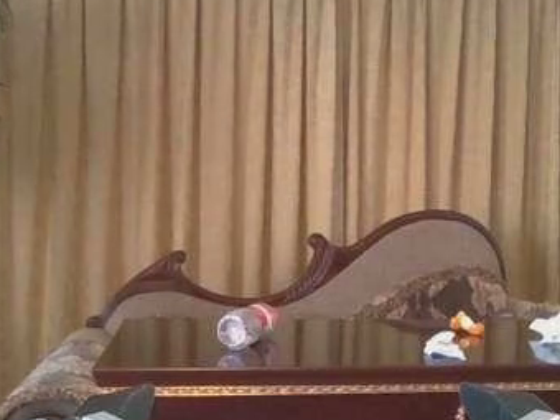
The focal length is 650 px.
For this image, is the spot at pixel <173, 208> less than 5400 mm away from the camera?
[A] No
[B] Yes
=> B
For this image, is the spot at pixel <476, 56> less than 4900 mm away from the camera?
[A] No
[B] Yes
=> B
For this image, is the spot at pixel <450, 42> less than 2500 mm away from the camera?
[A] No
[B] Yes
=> A
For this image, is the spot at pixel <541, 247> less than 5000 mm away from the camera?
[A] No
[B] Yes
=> B
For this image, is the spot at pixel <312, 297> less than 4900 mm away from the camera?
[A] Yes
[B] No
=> A
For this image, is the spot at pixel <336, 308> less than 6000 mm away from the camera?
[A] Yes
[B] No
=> A
